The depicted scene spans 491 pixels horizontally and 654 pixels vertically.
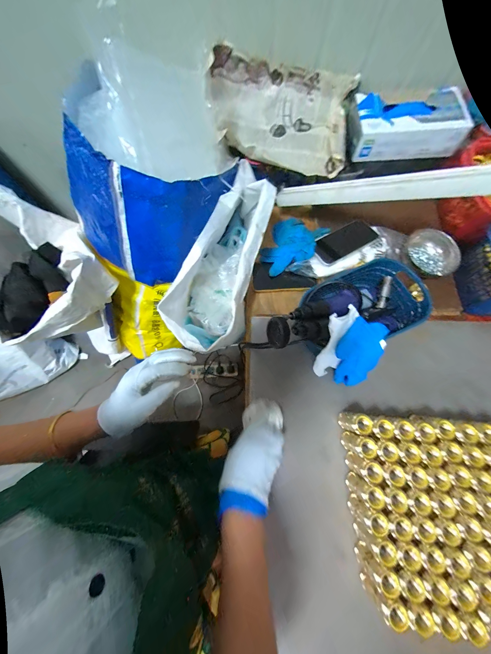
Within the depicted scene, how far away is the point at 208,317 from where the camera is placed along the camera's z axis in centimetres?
49.4

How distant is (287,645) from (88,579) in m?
0.36

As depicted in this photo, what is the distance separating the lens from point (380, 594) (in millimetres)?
284

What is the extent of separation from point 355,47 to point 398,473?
30.62 inches

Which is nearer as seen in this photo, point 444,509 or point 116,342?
point 444,509

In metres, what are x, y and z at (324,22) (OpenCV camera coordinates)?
(0.150, -0.574, 0.399)

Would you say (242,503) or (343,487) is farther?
(343,487)

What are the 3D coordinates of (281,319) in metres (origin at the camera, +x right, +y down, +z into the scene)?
(0.052, -0.011, 0.304)

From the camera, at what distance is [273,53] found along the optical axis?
44.8 cm

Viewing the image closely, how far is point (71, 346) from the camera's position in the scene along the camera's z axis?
0.98 m

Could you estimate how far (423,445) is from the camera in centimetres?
33.2

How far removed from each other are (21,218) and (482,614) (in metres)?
1.05

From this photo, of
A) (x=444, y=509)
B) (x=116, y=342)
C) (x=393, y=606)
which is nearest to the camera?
(x=393, y=606)

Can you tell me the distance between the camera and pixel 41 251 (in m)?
0.54

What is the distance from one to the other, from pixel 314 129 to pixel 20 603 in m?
0.80

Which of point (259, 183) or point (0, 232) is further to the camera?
point (0, 232)

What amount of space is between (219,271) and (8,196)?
49.8 cm

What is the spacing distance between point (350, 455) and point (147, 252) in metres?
0.56

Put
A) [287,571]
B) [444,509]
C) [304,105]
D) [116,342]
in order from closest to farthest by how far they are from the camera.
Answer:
[444,509], [287,571], [304,105], [116,342]

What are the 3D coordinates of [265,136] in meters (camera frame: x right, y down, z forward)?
(0.048, -0.456, 0.506)

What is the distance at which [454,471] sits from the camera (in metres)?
0.32

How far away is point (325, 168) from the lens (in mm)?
478

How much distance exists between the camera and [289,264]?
1.602 feet
